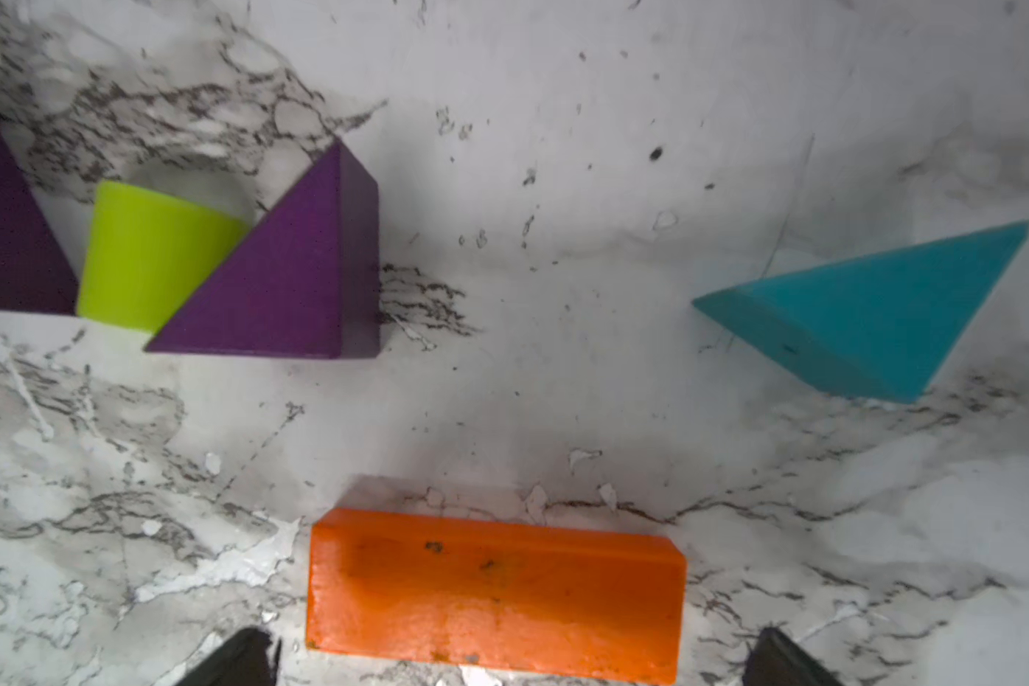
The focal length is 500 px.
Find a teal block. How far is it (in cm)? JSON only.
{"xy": [861, 326], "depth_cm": 9.9}
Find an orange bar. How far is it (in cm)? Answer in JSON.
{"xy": [433, 590], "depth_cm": 11.7}
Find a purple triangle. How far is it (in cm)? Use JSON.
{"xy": [286, 301], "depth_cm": 10.1}
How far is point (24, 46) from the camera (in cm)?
12.7
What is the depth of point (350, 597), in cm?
11.8
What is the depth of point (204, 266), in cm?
11.9
